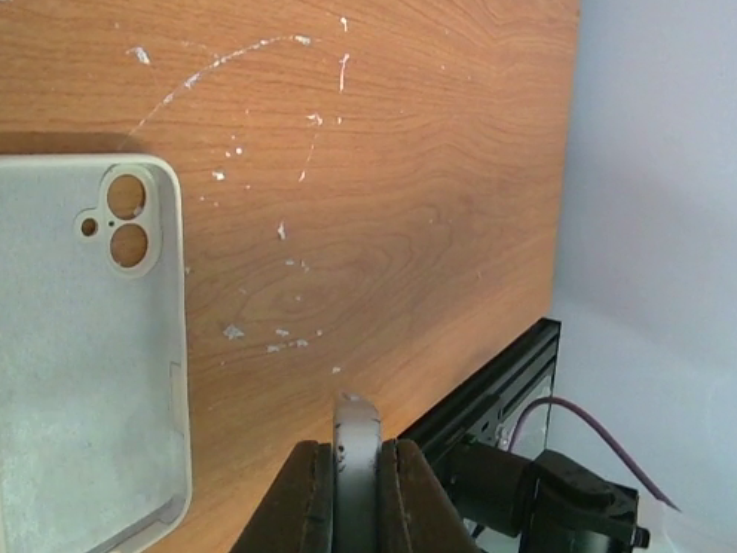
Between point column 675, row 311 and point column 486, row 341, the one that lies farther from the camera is point column 675, row 311.
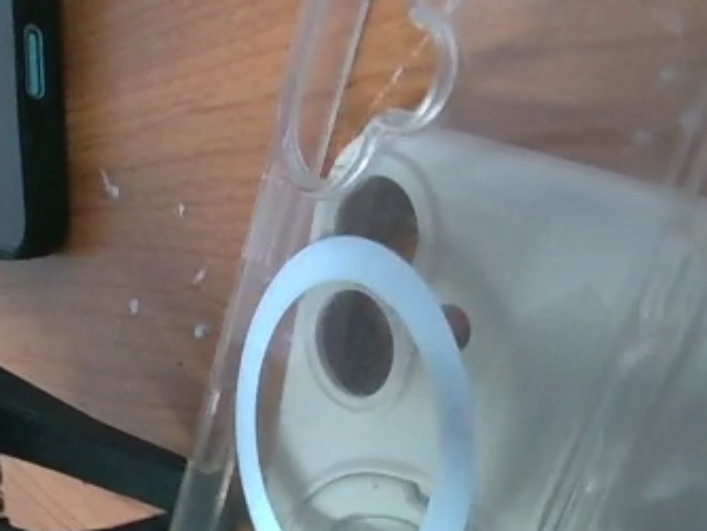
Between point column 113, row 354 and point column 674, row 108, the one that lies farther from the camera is point column 113, row 354.
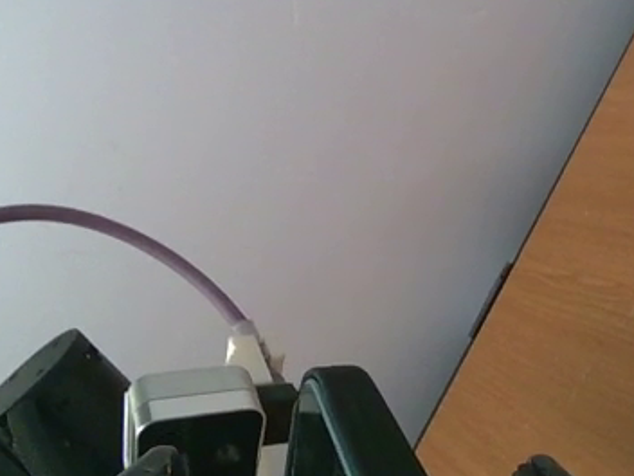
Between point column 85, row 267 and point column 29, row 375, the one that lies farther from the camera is point column 85, row 267.
